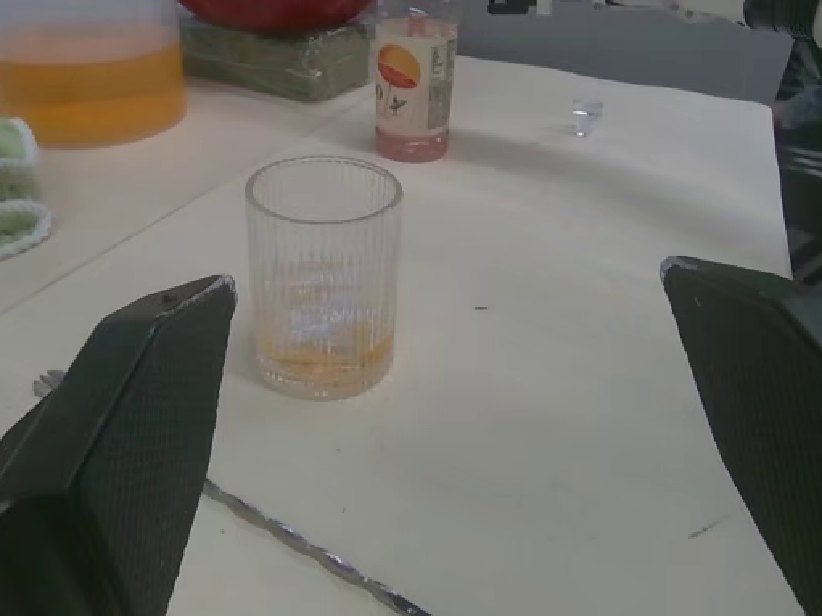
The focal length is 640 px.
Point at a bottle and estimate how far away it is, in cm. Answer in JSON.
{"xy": [415, 32], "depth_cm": 47.8}
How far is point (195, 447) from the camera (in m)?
0.080
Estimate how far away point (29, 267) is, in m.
0.374
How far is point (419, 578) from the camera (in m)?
0.218
